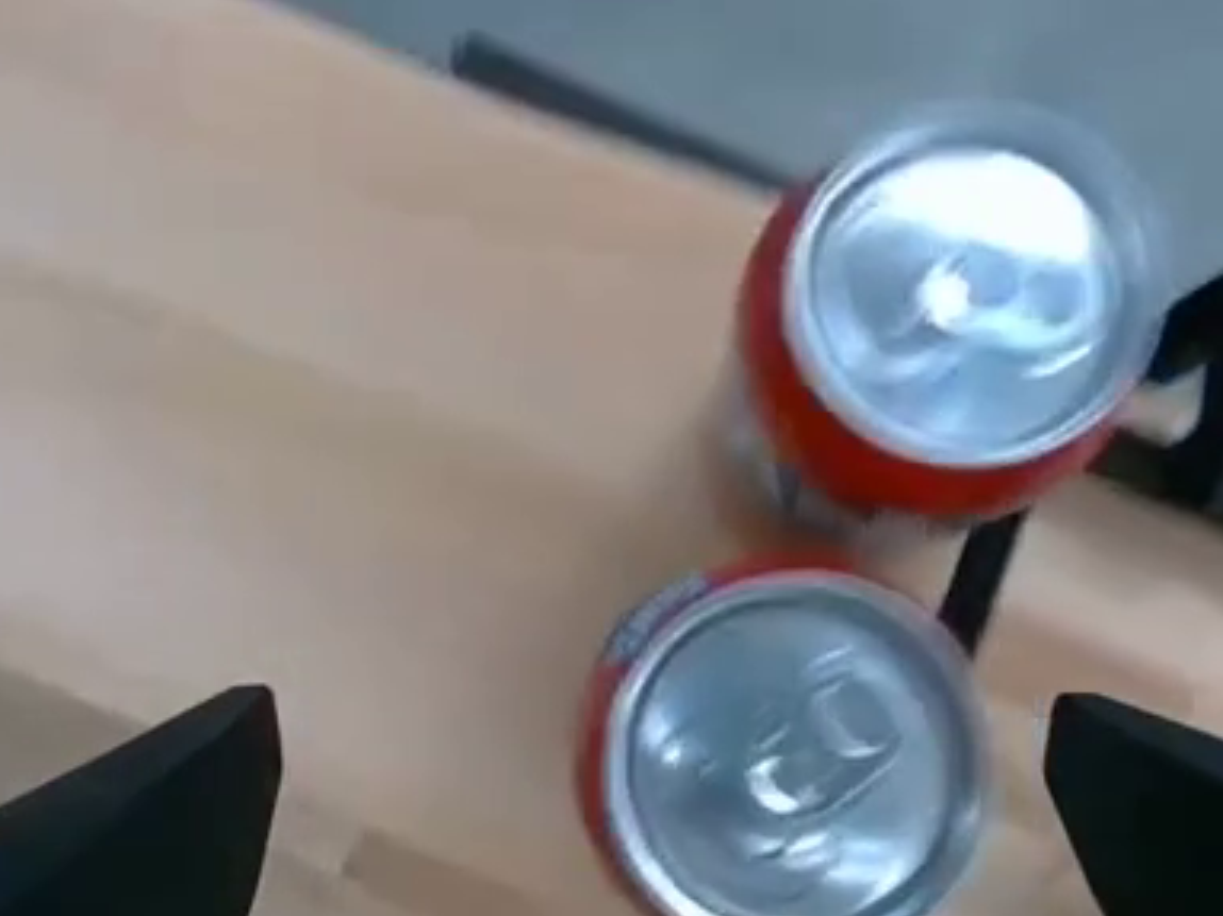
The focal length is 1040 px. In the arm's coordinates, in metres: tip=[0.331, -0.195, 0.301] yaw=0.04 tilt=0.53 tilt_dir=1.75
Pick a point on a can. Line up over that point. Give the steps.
Can: at (780, 758)
Spot straight below the gripper: (690, 726)
Error right in the image ≈ 0.012 m
Error up in the image ≈ -0.003 m
Image right, in the arm's axes = (cos(yaw), sin(yaw)) = (cos(0.04), sin(0.04)) = (0.999, 0.040)
Image up, in the arm's axes = (-sin(yaw), cos(yaw)) = (-0.040, 0.999)
Move = error right · image right + error up · image up = 0.012 · (0.999, 0.040) + (-0.003) · (-0.040, 0.999) = (0.012, -0.003) m
Goal = tip + move = (0.331, -0.195) + (0.012, -0.003) = (0.343, -0.198) m
Length of the move = √(0.012² + (-0.003)²) = 0.012 m
Lined up to begin with (within 0.02 m)? 0.012 < 0.02, so yes
